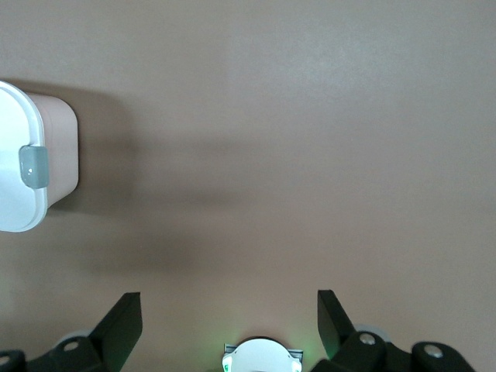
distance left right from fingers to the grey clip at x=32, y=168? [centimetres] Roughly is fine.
It comes to 31 centimetres left.
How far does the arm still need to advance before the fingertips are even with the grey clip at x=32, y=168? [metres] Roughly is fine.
Roughly 0.29 metres ahead of the tips.
